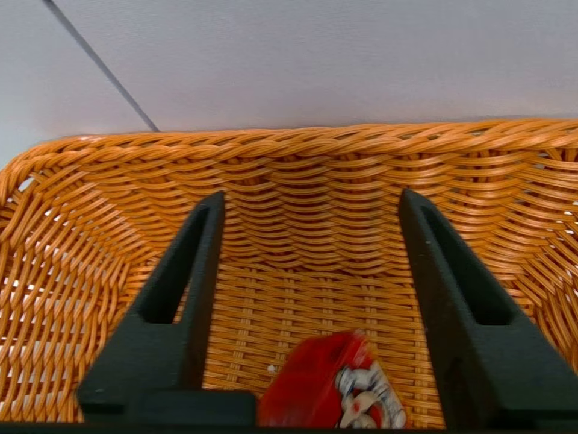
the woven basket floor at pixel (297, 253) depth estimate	21 cm
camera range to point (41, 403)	19 cm
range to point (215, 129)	18 cm
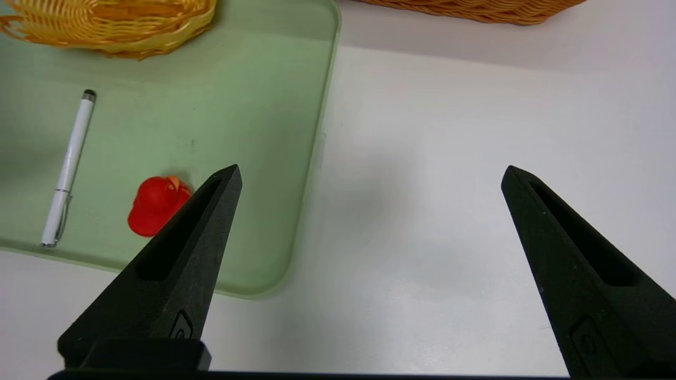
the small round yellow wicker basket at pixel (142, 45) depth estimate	28 cm
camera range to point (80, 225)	28 cm
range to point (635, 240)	26 cm
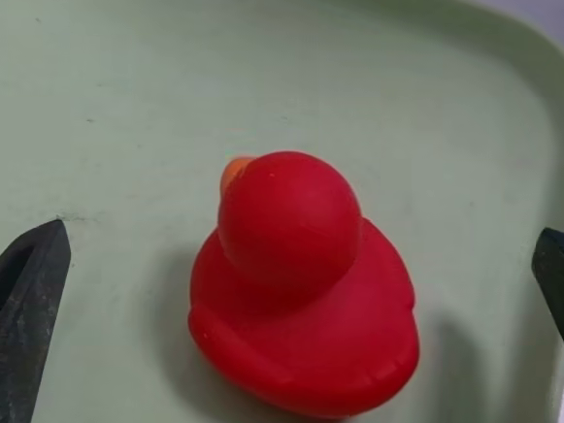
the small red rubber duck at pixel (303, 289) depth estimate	11 cm
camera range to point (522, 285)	15 cm
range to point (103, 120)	16 cm
